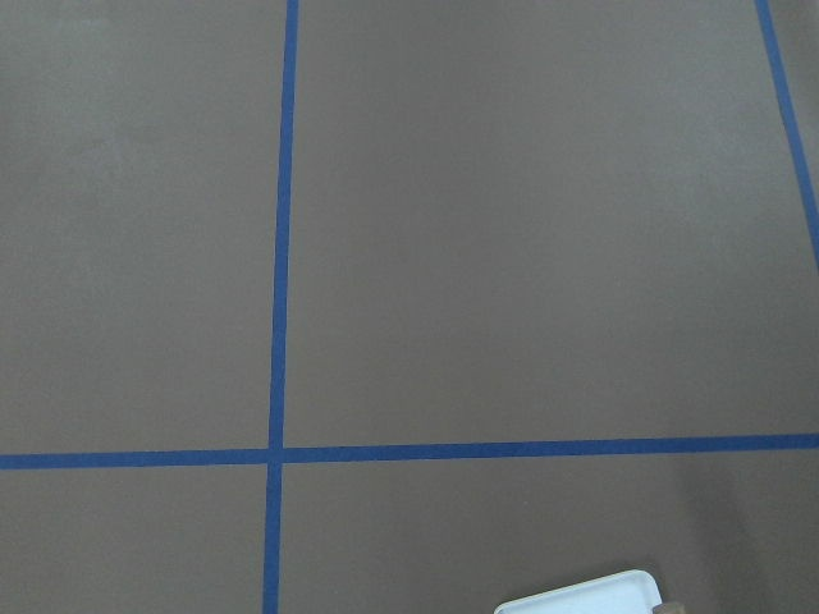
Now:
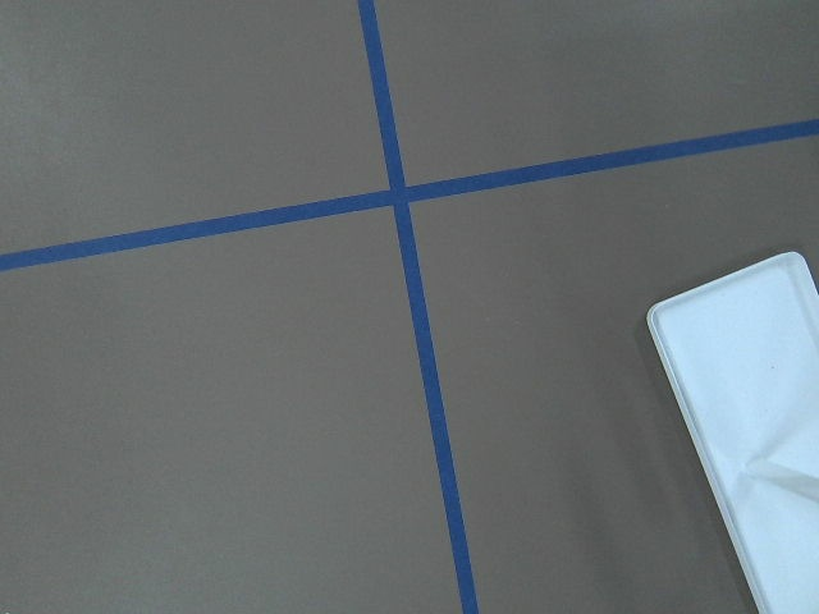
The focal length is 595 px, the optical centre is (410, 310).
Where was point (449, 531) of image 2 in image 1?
out of view
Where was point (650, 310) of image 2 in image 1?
[496, 609]
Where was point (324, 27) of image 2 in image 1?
[241, 297]
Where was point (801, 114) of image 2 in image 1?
[664, 430]
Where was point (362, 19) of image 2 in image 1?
[275, 295]
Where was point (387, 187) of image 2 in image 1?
[265, 446]
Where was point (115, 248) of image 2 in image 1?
[11, 467]
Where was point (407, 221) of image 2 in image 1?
[277, 481]
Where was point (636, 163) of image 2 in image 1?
[501, 455]
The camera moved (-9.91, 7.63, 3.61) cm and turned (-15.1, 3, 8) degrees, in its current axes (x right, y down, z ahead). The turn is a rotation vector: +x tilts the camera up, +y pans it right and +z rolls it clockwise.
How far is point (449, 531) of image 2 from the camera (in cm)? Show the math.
Same point in image 1: out of view, so can't triangulate
Estimated depth ~ 37.5 cm
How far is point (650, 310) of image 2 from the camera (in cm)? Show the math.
Same point in image 1: (496, 609)
Lens distortion: small
Without the rotation = (496, 609) rotated by (15.1, -3, -8) degrees = (485, 420)
Shift in x = 485 - 650 = -165 px
Pixels from centre = 485 - 410 = 75 px
Depth = (focal length * move right - pixels from centre * move ahead) / shift = (595 * (-9.91) - 75 * 3.61) / (-165) = (-5896.45 - 270.75) / (-165) = -6167.2 / (-165) = 37.4 cm
